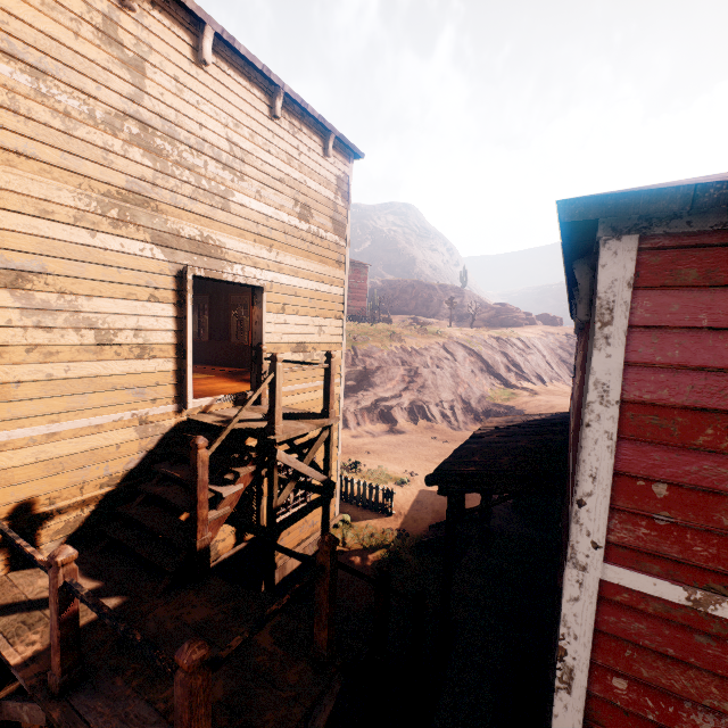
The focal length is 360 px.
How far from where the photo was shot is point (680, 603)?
6.61 feet

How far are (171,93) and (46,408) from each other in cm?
484

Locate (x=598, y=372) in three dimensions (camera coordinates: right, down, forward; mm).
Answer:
(1375, 50, 2131)

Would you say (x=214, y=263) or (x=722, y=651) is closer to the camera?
(x=722, y=651)

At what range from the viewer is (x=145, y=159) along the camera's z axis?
17.2 feet

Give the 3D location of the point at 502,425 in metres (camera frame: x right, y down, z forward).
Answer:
(3.95, 1.77, 10.40)

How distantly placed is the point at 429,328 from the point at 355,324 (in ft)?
24.3

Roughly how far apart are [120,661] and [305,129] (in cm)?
928

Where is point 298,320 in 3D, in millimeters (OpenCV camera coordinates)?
(-1516, -1015, 8438)

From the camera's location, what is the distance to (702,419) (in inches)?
76.4

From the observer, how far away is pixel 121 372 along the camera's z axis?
5.19 meters

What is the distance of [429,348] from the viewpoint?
3034 centimetres

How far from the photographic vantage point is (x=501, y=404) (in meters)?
27.1

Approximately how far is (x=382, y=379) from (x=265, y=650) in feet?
75.5

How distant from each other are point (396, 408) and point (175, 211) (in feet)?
69.4

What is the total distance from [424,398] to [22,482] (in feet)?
78.3

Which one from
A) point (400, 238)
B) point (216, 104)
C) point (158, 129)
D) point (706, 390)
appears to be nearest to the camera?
point (706, 390)

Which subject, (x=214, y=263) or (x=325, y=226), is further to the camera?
(x=325, y=226)

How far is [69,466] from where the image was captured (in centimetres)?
475

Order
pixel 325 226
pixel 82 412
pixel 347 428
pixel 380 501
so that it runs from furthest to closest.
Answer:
pixel 347 428 > pixel 380 501 > pixel 325 226 > pixel 82 412

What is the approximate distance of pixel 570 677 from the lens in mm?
2295

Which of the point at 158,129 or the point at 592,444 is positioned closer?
the point at 592,444

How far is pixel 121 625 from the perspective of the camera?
248 cm
